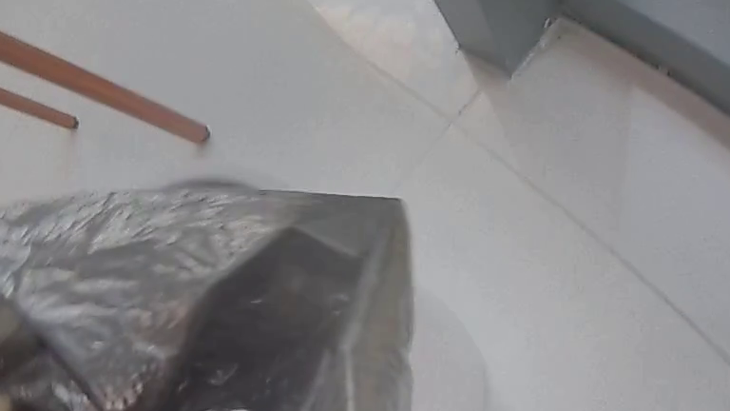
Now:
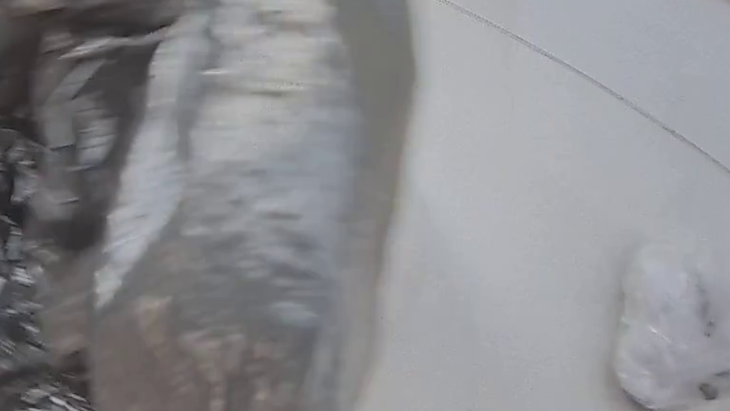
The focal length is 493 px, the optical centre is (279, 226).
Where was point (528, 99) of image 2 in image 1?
[602, 307]
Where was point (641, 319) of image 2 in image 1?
out of view
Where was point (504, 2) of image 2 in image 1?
[598, 206]
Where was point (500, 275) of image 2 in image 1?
out of view
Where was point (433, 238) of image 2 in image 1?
out of view
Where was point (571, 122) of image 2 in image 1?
[638, 336]
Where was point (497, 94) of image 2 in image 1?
[574, 296]
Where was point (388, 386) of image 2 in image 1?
out of view
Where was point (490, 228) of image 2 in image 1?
out of view
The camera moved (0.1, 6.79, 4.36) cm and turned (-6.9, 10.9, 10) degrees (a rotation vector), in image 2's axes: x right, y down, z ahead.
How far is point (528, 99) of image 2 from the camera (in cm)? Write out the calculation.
Same point in image 1: (602, 307)
Lens distortion: too large to triangulate
Depth by eye ~ 30.7 cm
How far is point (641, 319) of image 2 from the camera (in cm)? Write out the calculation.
Same point in image 1: out of view, so can't triangulate
Depth by eye ~ 25.1 cm
